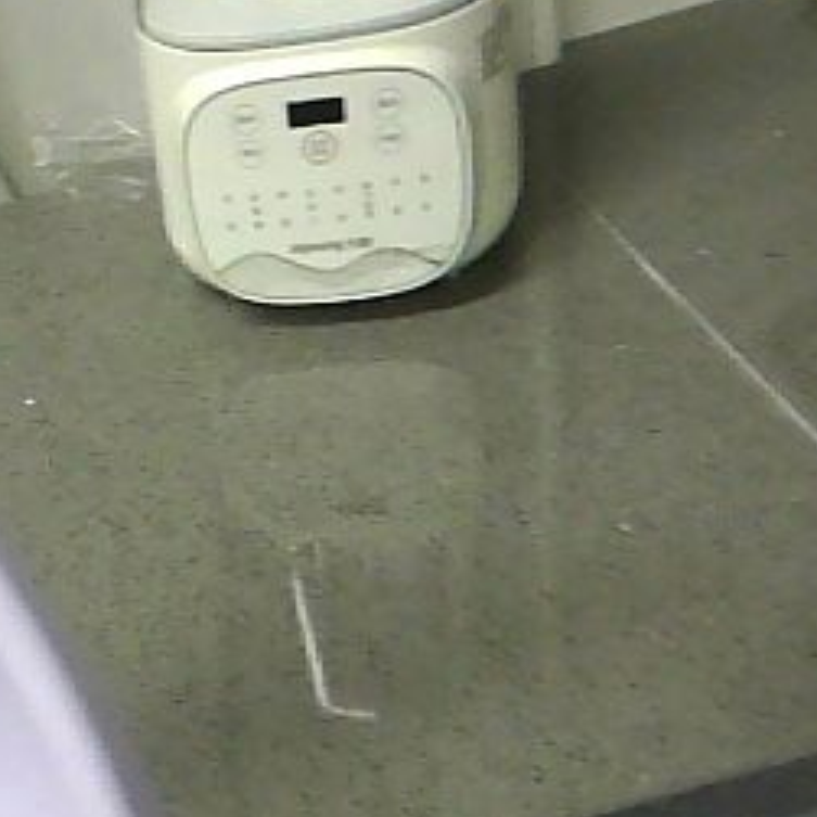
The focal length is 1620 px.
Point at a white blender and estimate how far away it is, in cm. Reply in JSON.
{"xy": [327, 14], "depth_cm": 80.9}
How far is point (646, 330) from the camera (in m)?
0.855
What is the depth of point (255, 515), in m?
0.793
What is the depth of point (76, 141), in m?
1.103
